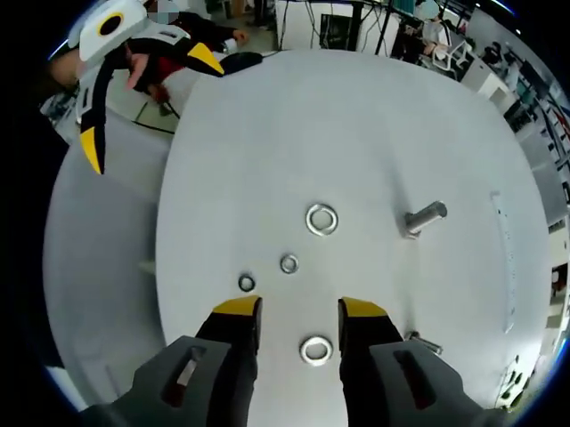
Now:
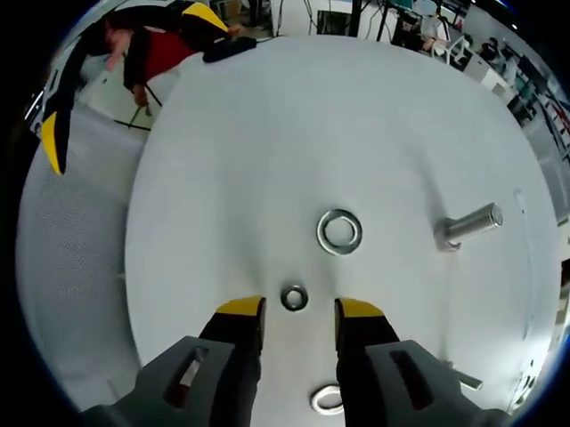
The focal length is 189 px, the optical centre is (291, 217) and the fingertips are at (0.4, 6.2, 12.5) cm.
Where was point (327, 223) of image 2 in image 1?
[313, 214]
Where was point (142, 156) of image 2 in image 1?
[168, 161]
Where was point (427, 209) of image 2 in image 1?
[392, 203]
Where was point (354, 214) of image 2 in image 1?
[333, 208]
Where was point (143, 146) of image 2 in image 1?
[168, 151]
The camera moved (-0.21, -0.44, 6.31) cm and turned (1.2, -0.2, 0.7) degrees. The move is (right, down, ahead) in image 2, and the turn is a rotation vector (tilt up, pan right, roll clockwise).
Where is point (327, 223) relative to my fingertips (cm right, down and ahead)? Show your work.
Match in image 1: (313, 214)
Lens distortion: small
Without the rotation = (313, 214) rotated by (-1.2, 0.2, -0.7) degrees = (314, 218)
Shift in x = 314 - 327 = -13 px
Pixels from centre = 314 - 291 = 23 px
Depth = (focal length * move right - pixels from centre * move ahead) / shift = (189 * (-0.21) - 23 * 6.31) / (-13) = (-39.69 - 145.13) / (-13) = -184.82 / (-13) = 14.2 cm
Right of the camera = (x - centre x) * depth / focal length = (327 - 291) * 14.2 / 189 = 2.7 cm
Down from the camera = (y - centre y) * depth / focal length = (223 - 217) * 14.2 / 189 = 0.5 cm
Offset = (right, down, depth) - fingertips = (2.7, 0.5, 14.2) - (0.4, 6.2, 12.5) = (2.3, -5.7, 1.7) cm
Between the fingers? no
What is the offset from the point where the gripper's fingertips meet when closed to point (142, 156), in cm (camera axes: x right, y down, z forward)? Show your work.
Match in image 1: (168, 161)
Lens distortion: too large to triangulate
Depth: about 17.0 cm
Right of the camera: about -18.3 cm
Down from the camera: about -7.5 cm
Offset = (right, down, depth) - fingertips = (-18.3, -7.5, 17.0) - (0.4, 6.2, 12.5) = (-18.7, -13.7, 4.5) cm
Between the fingers? no
